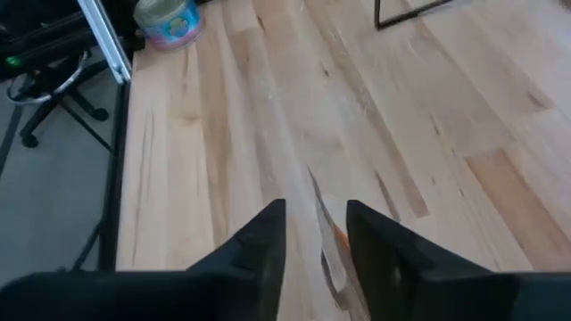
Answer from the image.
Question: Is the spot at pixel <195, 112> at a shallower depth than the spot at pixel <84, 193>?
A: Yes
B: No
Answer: A

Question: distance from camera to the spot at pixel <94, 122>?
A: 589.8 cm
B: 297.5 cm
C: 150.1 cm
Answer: C

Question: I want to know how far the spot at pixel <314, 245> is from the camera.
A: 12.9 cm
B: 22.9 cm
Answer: B

